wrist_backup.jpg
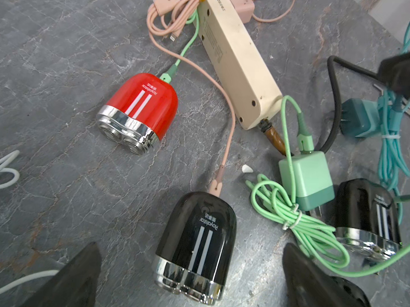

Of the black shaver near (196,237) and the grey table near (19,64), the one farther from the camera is the grey table.
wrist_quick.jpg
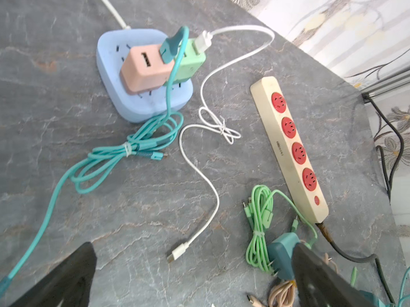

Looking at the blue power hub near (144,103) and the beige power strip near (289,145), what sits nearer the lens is the blue power hub.
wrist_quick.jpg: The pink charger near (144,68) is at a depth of 16.5 cm.
